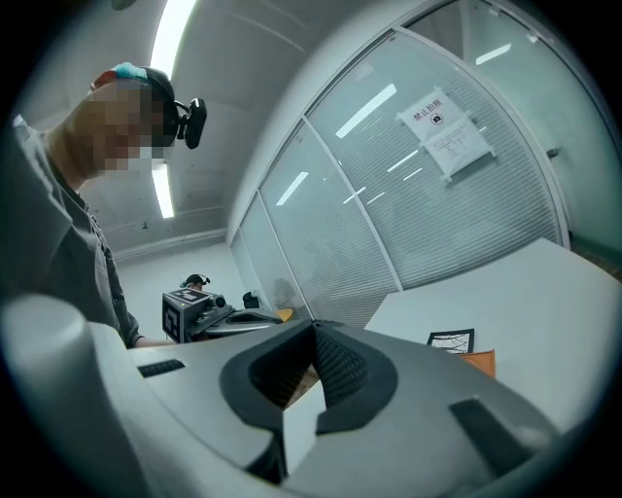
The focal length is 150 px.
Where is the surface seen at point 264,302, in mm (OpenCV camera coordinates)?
(-892, 1067, 2586)

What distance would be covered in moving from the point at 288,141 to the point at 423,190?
128.0 centimetres

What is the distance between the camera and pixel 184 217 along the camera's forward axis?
2.689m

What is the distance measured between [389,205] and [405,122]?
52.1 centimetres

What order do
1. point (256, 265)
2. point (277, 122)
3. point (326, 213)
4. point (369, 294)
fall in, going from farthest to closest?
point (256, 265) → point (277, 122) → point (326, 213) → point (369, 294)

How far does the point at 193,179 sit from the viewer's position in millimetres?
2353

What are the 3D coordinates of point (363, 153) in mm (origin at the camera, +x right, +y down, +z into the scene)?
(340, -614, 848)

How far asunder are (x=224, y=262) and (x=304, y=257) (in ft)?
8.914

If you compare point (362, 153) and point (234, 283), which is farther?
point (234, 283)

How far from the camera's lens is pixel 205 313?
0.180 metres

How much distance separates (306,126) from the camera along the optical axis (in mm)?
1100

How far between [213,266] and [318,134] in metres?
3.466

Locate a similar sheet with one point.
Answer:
(447,131)

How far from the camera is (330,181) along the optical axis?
1.073 metres

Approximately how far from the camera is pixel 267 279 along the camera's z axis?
2.230m

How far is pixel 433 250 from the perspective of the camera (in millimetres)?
701

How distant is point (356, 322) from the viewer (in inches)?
47.98

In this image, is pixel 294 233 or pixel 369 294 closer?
pixel 369 294
